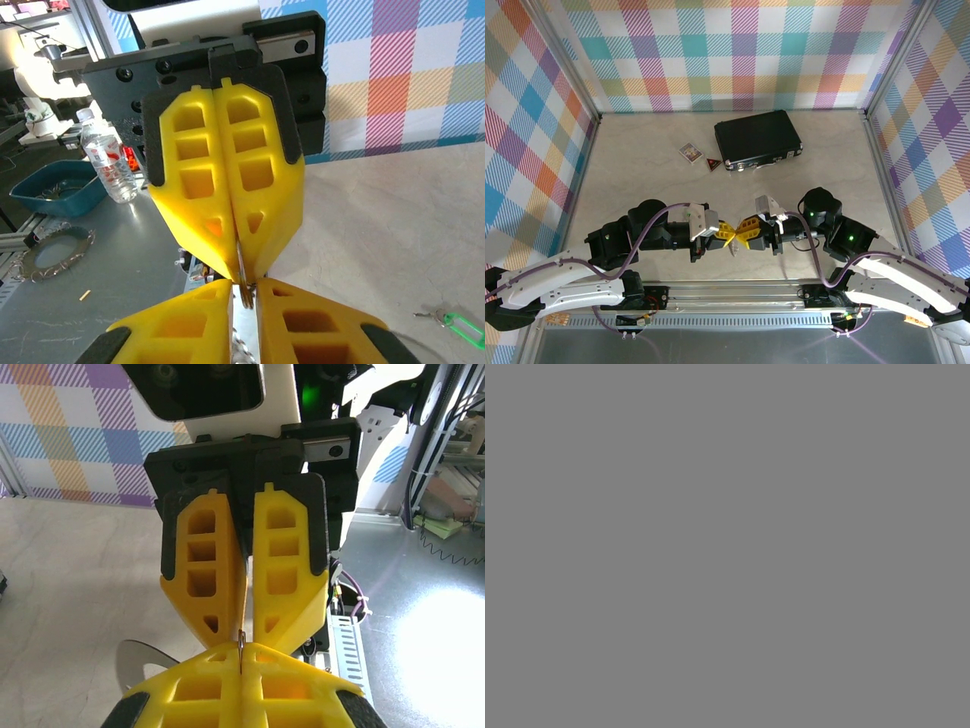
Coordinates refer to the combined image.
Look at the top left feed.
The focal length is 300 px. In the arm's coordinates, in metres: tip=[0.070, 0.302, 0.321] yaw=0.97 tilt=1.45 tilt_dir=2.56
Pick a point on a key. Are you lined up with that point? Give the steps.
Key: pixel (462, 328)
Spot straight below the gripper: (243, 295)
Error right in the image ≈ 0.225 m
Error up in the image ≈ 0.146 m, ignoring height (the point only appears below the landing spot because of the viewpoint)
Image right, in the arm's axes = (cos(yaw), sin(yaw)) = (cos(0.97), sin(0.97)) = (0.565, 0.825)
Image up, in the arm's axes = (-sin(yaw), cos(yaw)) = (-0.825, 0.565)
Move = error right × image right + error up × image up = 0.225 × (0.565, 0.825) + 0.146 × (-0.825, 0.565) = (0.007, 0.268) m
New position = tip + move = (0.070, 0.302) + (0.007, 0.268) = (0.077, 0.570) m
Distance to move = √(0.007² + 0.268²) = 0.268 m
Lined up (within 0.02 m)? 0.268 ≥ 0.02, so no
